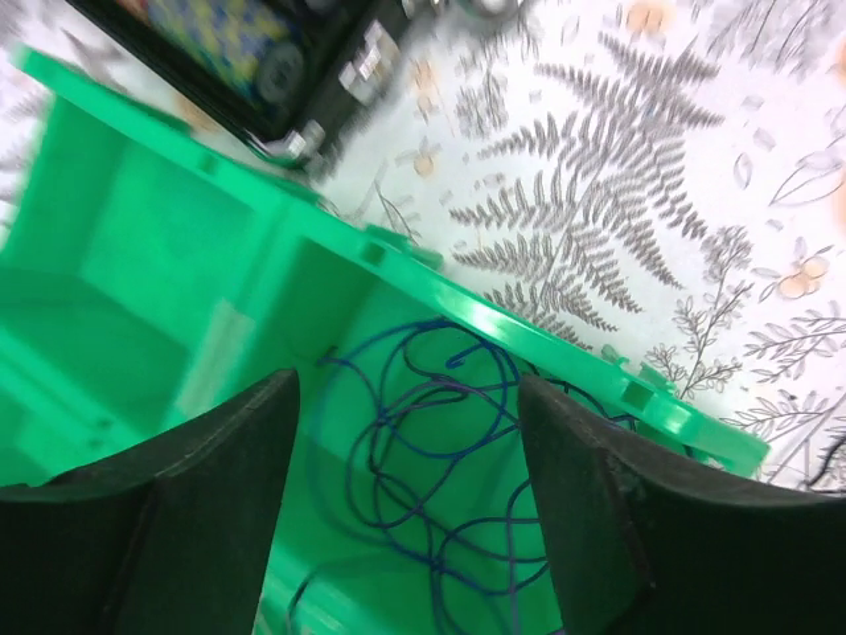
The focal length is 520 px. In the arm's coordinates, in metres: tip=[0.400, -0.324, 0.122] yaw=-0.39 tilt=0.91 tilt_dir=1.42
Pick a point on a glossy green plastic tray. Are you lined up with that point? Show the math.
Glossy green plastic tray: at (172, 274)
Where the gripper would land, going straight down: (467, 362)
Error right in the picture ≈ -0.165 m
Error up in the picture ≈ 0.043 m
Picture right, in the arm's axes = (cos(yaw), sin(yaw)) = (cos(-0.39), sin(-0.39)) = (0.925, -0.380)
Picture up, in the arm's axes = (-sin(yaw), cos(yaw)) = (0.380, 0.925)
Move = error right × picture right + error up × picture up = -0.165 × (0.925, -0.380) + 0.043 × (0.380, 0.925) = (-0.136, 0.102) m
Target = tip + move = (0.400, -0.324) + (-0.136, 0.102) = (0.264, -0.222) m
Distance to move = √((-0.136)² + 0.102²) = 0.170 m
Lined up (within 0.02 m)? 0.170 ≥ 0.02, so no
